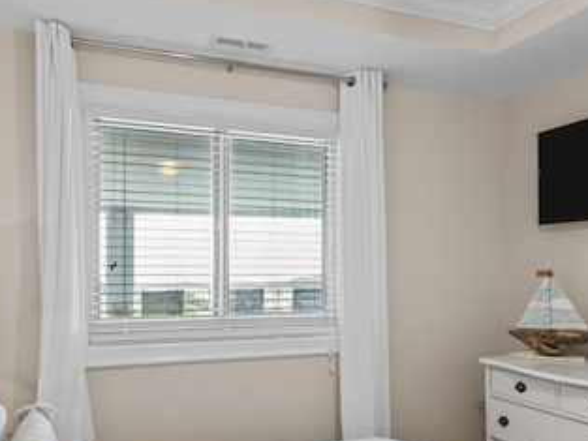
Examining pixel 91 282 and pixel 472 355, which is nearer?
pixel 91 282

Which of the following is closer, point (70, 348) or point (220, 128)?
point (70, 348)

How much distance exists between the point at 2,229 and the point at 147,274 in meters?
0.69

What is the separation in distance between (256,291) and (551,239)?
1.77m

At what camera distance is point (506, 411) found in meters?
3.02

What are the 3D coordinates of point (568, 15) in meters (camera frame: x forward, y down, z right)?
(2.72, -0.91, 1.23)

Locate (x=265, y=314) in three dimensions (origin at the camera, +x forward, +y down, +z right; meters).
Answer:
(3.27, 0.52, -0.15)

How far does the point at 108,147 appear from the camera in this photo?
3.08m

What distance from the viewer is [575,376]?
265cm

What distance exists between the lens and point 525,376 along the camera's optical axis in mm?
2925

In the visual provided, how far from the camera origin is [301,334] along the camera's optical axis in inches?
130

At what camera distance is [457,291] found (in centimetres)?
368

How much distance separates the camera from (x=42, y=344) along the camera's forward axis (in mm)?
2696

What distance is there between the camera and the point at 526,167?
12.2 ft

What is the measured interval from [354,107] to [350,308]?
1.12 m

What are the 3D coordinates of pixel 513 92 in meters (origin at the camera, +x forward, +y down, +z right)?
(3.79, -0.79, 1.38)

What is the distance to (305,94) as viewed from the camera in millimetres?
3419

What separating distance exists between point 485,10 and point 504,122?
3.34ft

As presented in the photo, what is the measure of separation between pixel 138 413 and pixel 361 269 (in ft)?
4.57

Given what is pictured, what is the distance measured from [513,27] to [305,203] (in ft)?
4.60
